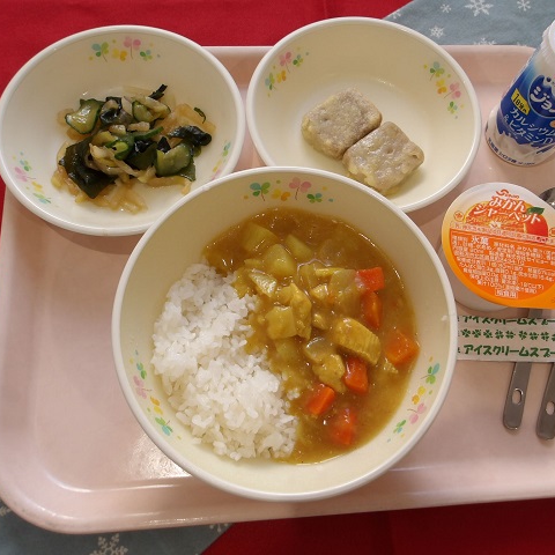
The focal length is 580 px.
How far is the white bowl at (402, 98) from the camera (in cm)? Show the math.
Edges: (246, 117), (481, 117)
True size: about 15.0 cm
Apparent size = 481 - 246 = 235 px
Depth = focal length * true size / apparent size = 580 * 15.0 / 235 = 37.0 cm
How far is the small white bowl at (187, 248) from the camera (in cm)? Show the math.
Edges: (111, 334), (457, 334)
True size: about 18.7 cm
Apparent size = 457 - 111 = 346 px
Depth = focal length * true size / apparent size = 580 * 18.7 / 346 = 31.3 cm
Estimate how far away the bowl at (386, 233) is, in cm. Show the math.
Edges: (111, 335), (458, 335)
True size: about 18.7 cm
Apparent size = 458 - 111 = 347 px
Depth = focal length * true size / apparent size = 580 * 18.7 / 347 = 31.3 cm
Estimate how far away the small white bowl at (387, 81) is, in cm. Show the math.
Edges: (245, 115), (480, 115)
True size: about 15.0 cm
Apparent size = 480 - 245 = 235 px
Depth = focal length * true size / apparent size = 580 * 15.0 / 235 = 37.0 cm
